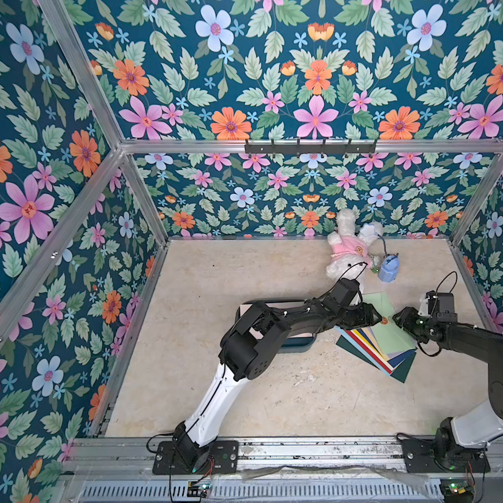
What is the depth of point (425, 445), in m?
0.773
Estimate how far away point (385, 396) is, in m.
0.850
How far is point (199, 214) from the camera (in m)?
1.172
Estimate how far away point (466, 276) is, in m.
1.155
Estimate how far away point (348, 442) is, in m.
0.787
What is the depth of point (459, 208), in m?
1.157
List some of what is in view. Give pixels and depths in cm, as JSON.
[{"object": "dark green envelope", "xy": [401, 374], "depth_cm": 88.7}, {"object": "blue faceted toy figure", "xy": [390, 263], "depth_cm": 103.2}]
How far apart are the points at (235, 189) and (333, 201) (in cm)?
35.9
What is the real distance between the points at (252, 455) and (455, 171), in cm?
106.1
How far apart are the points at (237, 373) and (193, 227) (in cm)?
79.3
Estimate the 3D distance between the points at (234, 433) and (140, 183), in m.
0.845
